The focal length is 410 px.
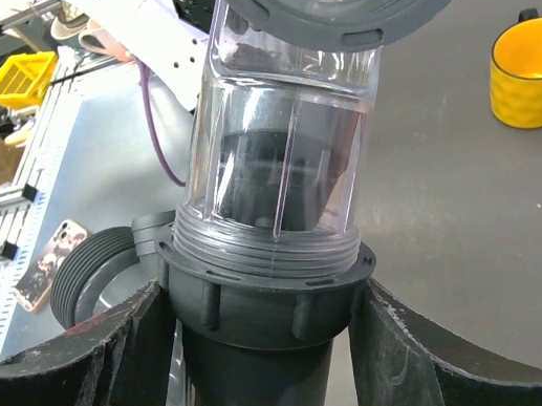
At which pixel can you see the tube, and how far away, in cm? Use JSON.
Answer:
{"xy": [282, 168], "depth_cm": 10.6}

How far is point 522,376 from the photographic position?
0.201ft

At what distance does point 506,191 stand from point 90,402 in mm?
479

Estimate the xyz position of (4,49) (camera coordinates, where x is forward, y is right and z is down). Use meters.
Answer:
(3.039, -1.935, -1.110)

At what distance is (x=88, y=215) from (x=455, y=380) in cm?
72.2

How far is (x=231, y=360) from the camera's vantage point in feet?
0.36

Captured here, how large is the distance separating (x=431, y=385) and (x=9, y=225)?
88.2 centimetres

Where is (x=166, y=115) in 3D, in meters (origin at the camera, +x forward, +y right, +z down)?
(0.754, -0.190, -0.157)

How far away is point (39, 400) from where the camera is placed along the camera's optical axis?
5.5 centimetres

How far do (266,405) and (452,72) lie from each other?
1.827 ft

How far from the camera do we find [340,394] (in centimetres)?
41.3

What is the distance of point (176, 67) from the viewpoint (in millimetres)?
466

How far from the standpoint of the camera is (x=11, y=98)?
254.0 cm

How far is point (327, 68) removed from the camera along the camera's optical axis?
0.10m

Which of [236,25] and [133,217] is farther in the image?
[133,217]

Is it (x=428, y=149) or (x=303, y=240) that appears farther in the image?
(x=428, y=149)

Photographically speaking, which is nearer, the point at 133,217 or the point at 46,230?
the point at 133,217

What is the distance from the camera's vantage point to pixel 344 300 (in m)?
0.11
